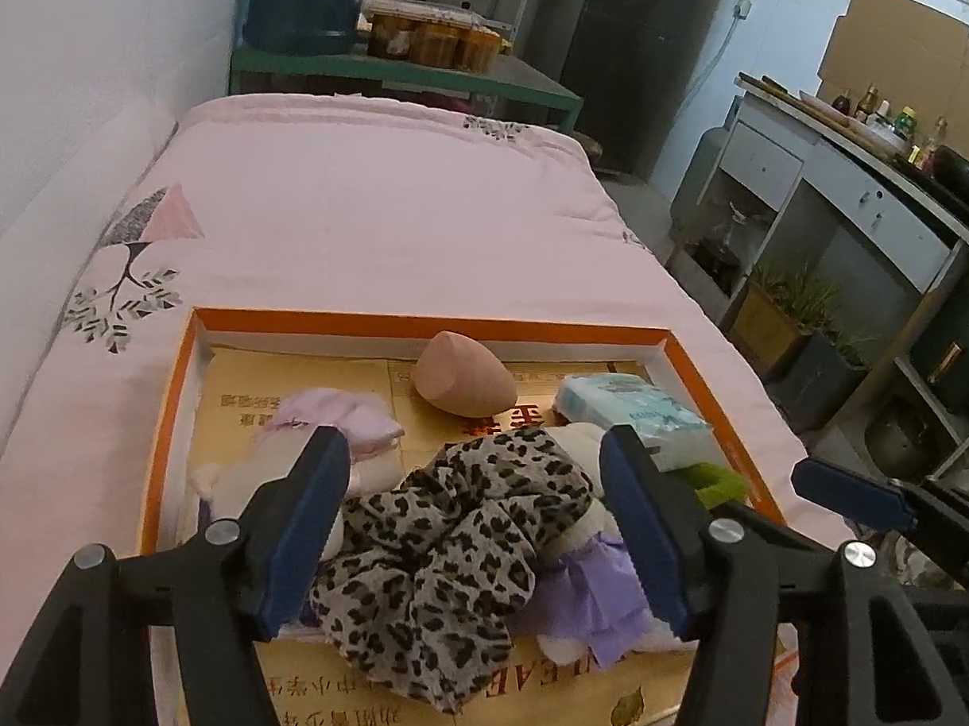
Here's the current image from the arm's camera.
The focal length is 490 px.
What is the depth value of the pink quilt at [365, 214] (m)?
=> Approximately 0.399 metres.
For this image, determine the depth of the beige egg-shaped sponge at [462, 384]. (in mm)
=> 237 millimetres.
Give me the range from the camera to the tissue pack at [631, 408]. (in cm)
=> Its depth is about 22.5 centimetres.
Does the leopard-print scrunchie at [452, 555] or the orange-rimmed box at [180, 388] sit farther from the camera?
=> It would be the orange-rimmed box.
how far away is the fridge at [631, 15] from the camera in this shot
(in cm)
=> That's 180.3 centimetres.
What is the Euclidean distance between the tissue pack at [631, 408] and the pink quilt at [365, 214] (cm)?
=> Just about 27.4 centimetres.
